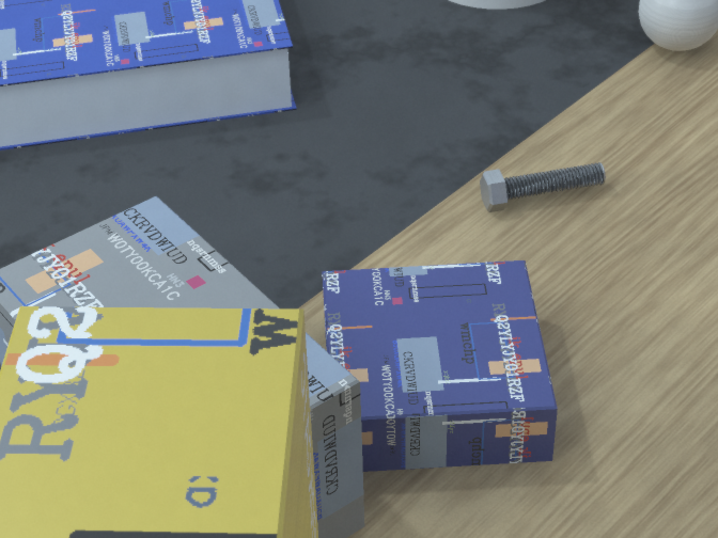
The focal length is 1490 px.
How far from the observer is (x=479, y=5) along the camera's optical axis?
76.5 centimetres

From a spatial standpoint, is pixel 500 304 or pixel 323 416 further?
pixel 500 304

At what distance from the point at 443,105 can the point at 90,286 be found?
25.4cm

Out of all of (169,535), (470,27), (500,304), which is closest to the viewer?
(169,535)

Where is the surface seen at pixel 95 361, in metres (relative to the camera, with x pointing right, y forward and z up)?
(-0.049, 0.277, -0.017)

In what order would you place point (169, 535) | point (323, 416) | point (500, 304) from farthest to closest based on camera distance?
1. point (500, 304)
2. point (323, 416)
3. point (169, 535)

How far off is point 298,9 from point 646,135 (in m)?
0.199

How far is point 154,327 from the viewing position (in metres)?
0.284

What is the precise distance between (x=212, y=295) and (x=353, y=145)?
200 millimetres

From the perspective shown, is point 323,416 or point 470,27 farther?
point 470,27

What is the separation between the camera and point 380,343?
541 mm

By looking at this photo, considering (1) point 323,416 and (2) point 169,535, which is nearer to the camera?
(2) point 169,535

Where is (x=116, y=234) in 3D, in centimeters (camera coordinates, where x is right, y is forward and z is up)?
(-8.5, 52.2, 1.2)

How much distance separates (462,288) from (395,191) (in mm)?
104

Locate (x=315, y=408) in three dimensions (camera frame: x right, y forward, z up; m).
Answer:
(-0.013, 0.459, -0.043)

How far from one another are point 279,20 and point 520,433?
0.262m

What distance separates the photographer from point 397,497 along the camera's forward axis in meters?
0.524

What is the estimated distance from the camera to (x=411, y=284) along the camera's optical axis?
0.565m

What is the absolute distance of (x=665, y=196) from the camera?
2.120 feet

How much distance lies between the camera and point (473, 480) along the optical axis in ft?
1.735

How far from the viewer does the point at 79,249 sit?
1.693 ft

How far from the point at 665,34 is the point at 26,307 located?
1.597ft

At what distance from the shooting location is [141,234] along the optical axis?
1.711ft
